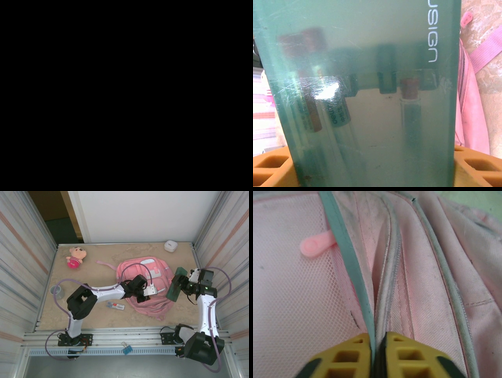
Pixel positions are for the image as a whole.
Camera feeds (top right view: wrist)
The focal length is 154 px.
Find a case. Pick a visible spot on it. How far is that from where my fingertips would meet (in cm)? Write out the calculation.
Where the fingertips would meet: at (377, 148), depth ~ 9.4 cm
Case: at (370, 97), depth ~ 5.5 cm
Forward = object depth - fingertip depth = 5.5 - 9.4 = -3.9 cm
Right of the fingertips ~ -0.3 cm
Down from the fingertips ~ -3.2 cm
Straight-line distance = sqrt(forward**2 + right**2 + down**2) = sqrt((-3.9)**2 + (-0.3)**2 + (-3.2)**2) = 5.1 cm
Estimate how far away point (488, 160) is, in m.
0.064
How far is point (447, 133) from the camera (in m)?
0.059
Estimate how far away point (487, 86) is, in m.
0.205
